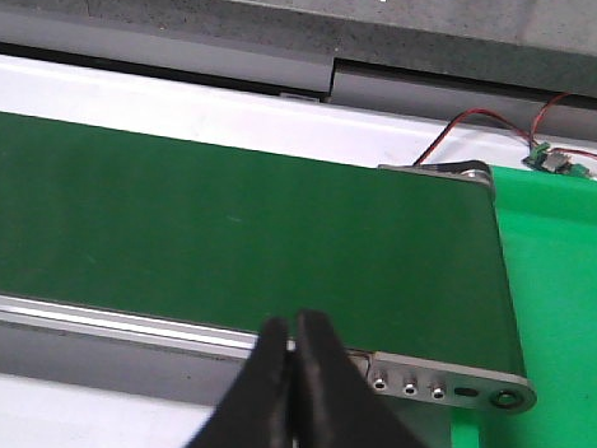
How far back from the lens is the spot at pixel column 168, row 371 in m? ~0.341 meters
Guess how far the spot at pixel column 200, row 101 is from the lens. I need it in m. ~0.545 meters
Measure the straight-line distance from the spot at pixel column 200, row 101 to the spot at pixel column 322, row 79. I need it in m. ~0.110 meters
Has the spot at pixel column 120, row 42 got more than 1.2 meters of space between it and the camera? no
